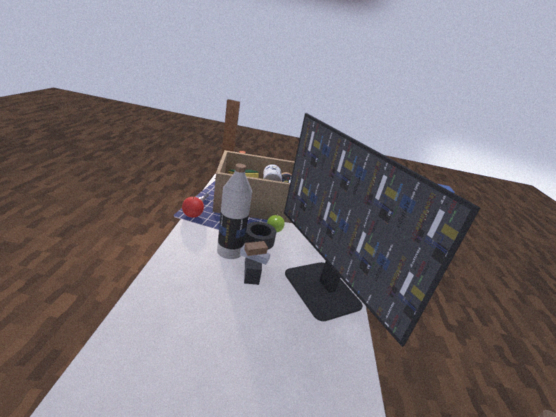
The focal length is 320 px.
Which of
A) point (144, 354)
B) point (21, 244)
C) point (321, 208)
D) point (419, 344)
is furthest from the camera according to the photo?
point (21, 244)

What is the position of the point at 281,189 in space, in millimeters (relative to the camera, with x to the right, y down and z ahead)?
(12, -74, 1225)

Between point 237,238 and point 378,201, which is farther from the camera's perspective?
point 237,238

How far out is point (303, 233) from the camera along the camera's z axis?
1046 millimetres

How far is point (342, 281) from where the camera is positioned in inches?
40.23

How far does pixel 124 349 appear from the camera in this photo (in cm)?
70.3

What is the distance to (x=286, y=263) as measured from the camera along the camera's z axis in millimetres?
1069

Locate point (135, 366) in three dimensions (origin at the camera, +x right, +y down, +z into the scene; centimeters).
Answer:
(-30.3, 33.5, 67.5)

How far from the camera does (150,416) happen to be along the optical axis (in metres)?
0.60

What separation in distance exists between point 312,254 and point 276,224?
0.17 m

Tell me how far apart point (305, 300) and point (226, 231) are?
317mm

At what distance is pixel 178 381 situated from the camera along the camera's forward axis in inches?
26.14

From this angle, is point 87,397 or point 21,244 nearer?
point 87,397

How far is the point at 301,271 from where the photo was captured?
1.03m

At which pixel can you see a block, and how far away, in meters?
(252, 272), 0.928 meters

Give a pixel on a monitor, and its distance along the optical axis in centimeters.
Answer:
(370,230), 77.3 centimeters

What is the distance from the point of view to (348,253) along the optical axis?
851mm

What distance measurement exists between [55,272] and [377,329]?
7.068 feet

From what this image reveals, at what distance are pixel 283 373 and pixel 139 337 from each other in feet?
1.12

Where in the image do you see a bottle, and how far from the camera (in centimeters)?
(234, 214), 95.3 centimeters
